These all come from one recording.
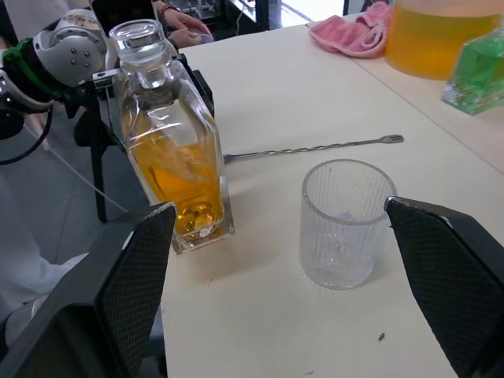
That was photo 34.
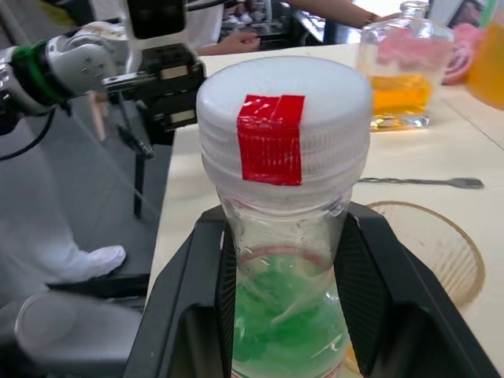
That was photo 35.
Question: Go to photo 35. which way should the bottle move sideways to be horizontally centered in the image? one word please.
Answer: Left

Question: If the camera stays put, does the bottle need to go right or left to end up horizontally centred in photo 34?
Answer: Right

